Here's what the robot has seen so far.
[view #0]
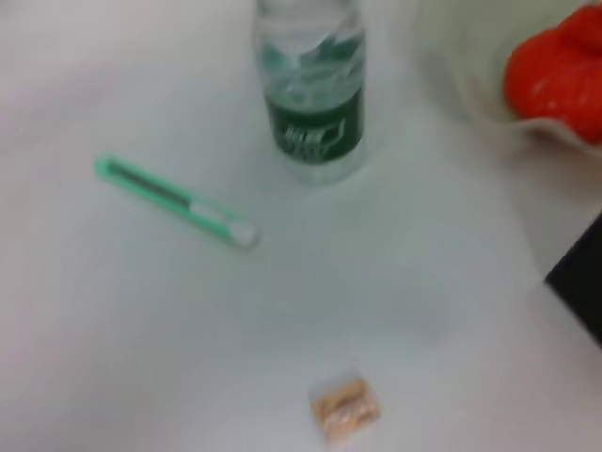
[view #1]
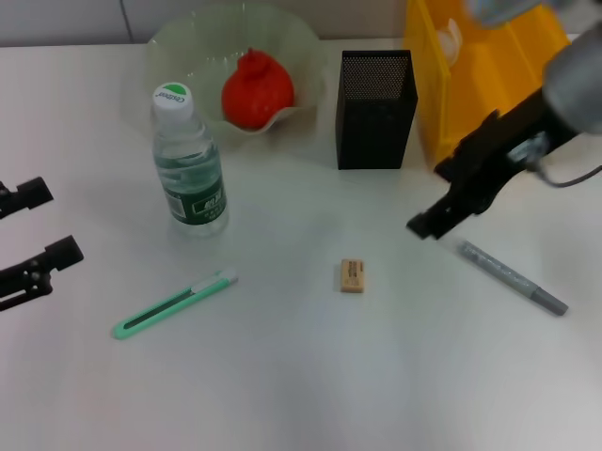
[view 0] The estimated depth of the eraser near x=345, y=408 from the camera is 30.3 centimeters.
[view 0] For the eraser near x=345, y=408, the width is 3.2 centimeters.
